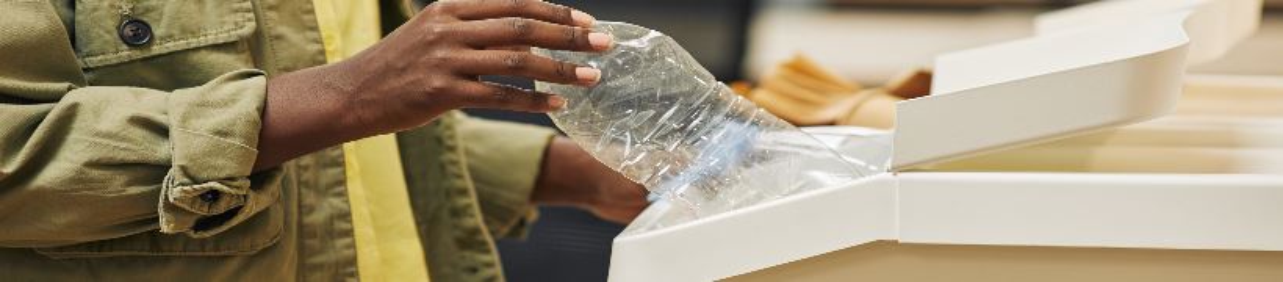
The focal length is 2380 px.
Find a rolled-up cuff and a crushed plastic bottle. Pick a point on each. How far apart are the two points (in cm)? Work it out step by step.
Rolled-up cuff: pixel (215, 155), depth ≈ 157.5 cm
Crushed plastic bottle: pixel (687, 129), depth ≈ 165.5 cm
Difference in the image plane ≈ 31.4 cm
Depth difference = 165.5 - 157.5 = 8.0 cm
Distance = √(difference in the image plane² + depth difference²) = √(31.4² + 8.0²) = 32.4 cm
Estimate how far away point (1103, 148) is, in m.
1.49
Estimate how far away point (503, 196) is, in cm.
218.2
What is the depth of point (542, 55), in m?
1.53
